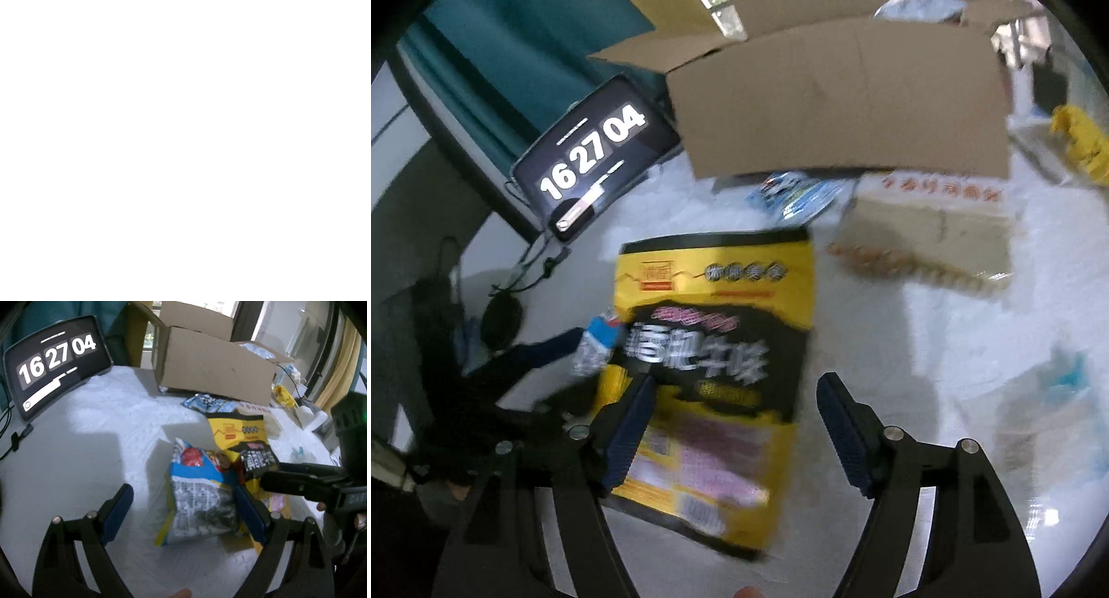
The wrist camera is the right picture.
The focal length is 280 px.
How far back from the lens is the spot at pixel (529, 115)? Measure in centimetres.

34.5 centimetres

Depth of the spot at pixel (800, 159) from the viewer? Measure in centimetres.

18.4 centimetres

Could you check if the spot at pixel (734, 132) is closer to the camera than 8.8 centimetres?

nope

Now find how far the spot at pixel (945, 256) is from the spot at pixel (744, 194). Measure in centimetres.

17.4 centimetres

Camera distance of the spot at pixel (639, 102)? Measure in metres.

0.338 metres

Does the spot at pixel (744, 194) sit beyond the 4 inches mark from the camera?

yep

